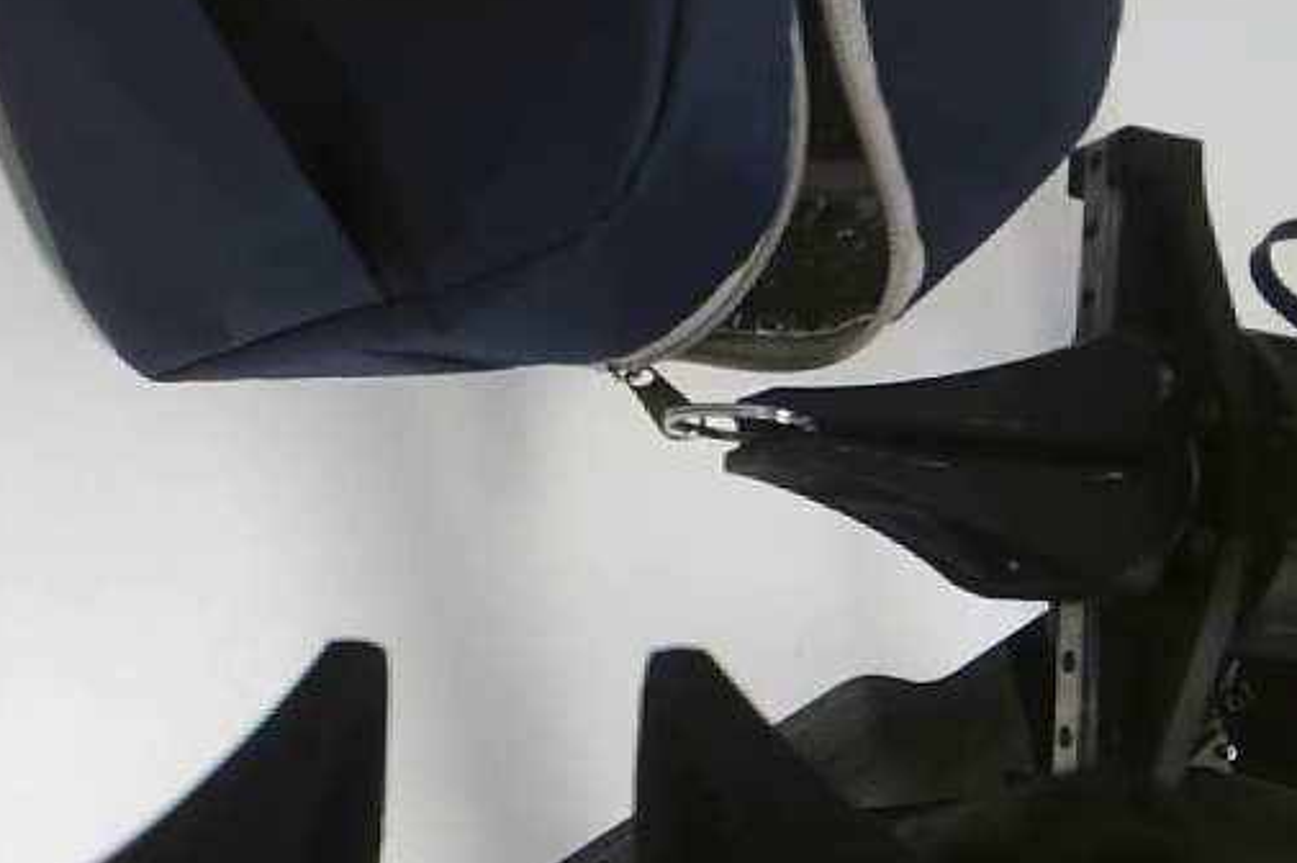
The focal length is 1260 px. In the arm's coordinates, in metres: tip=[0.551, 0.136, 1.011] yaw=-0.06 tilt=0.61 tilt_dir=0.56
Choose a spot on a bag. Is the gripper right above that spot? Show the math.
Bag: pixel (432, 129)
Going straight down, the gripper lands at: (63, 562)
Gap right in the image ≈ 0.028 m
Gap up in the image ≈ 0.084 m
Image right, in the arm's axes = (cos(yaw), sin(yaw)) = (cos(-0.06), sin(-0.06)) = (0.998, -0.060)
Image up, in the arm's axes = (-sin(yaw), cos(yaw)) = (0.060, 0.998)
Move = gap right * image right + gap up * image up = 0.028 * (0.998, -0.060) + 0.084 * (0.060, 0.998) = (0.033, 0.082) m
New position = tip + move = (0.551, 0.136) + (0.033, 0.082) = (0.584, 0.218) m
Distance to move = sqrt(0.033^2 + 0.082^2) = 0.088 m
Lined up (within 0.02 m)? 0.088 >= 0.02, so no
